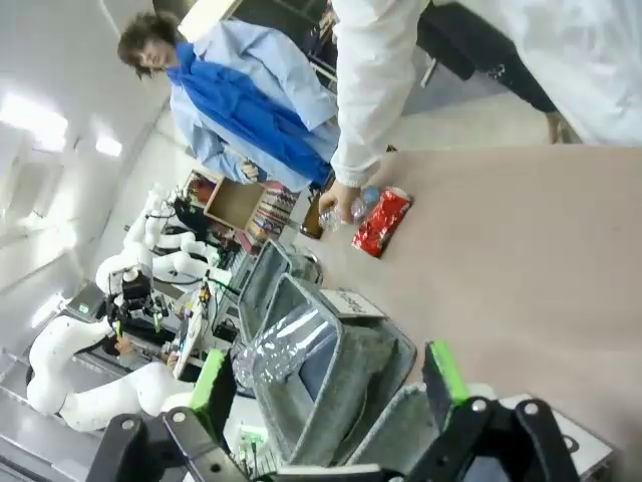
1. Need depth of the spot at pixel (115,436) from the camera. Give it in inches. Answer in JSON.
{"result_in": 3.2}
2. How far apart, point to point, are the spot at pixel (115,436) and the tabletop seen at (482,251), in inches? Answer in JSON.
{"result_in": 16.7}
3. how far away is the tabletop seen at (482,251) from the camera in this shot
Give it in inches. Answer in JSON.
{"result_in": 16.4}
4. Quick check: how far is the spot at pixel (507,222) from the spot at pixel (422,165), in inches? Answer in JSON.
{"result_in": 10.4}
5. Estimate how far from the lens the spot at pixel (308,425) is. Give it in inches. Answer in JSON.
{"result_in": 15.9}
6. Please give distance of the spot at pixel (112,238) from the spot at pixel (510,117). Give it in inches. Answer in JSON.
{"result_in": 228.3}
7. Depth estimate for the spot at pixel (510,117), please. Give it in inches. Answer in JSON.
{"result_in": 64.2}
